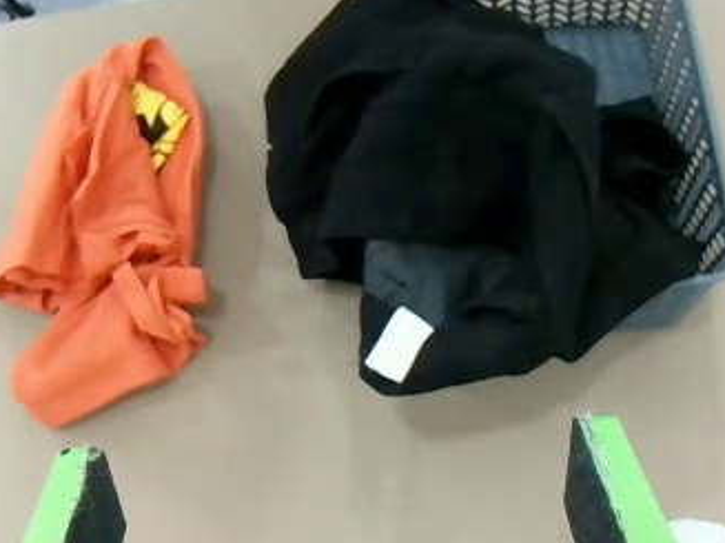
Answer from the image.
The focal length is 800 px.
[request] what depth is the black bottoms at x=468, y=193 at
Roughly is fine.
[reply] 476mm
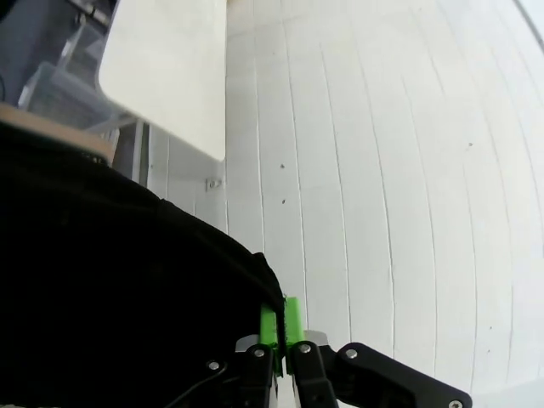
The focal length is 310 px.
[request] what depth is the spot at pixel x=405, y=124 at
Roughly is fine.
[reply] 832mm
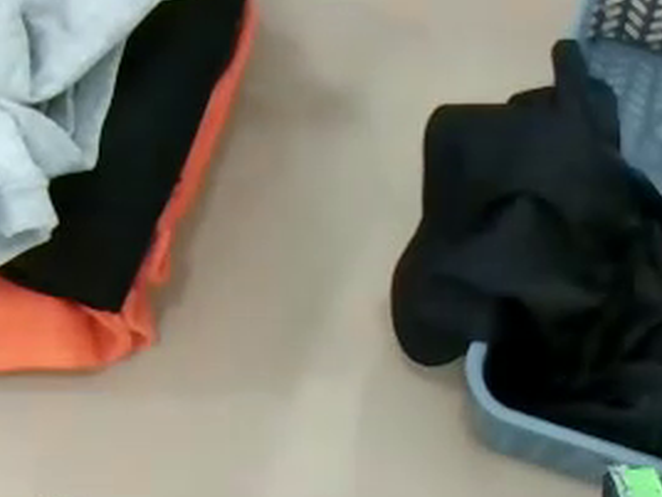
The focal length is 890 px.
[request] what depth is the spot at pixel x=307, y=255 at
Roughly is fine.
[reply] 525mm
